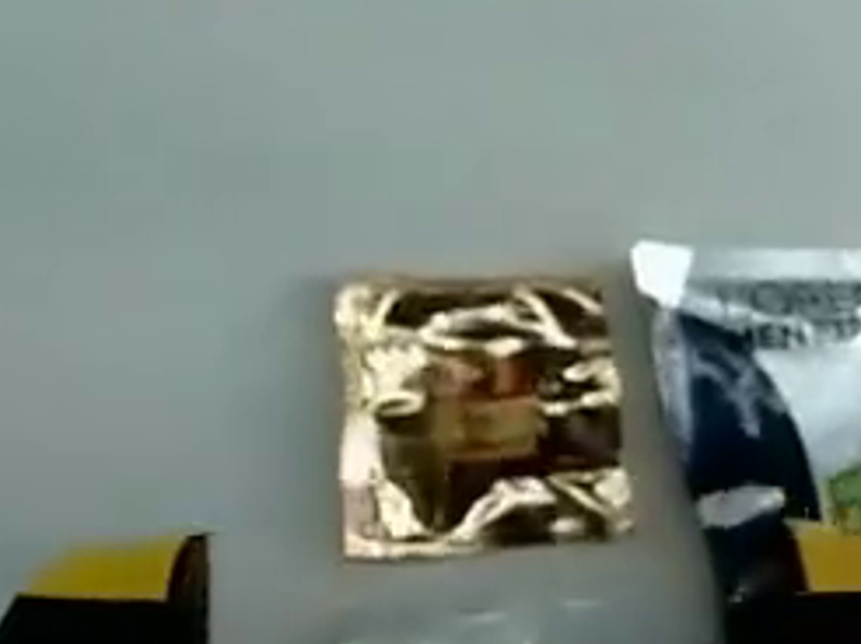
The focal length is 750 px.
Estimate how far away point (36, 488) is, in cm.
13.0
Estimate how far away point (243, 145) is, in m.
0.180
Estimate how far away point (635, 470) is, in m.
0.156
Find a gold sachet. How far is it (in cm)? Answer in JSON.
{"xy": [477, 383], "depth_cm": 16.0}
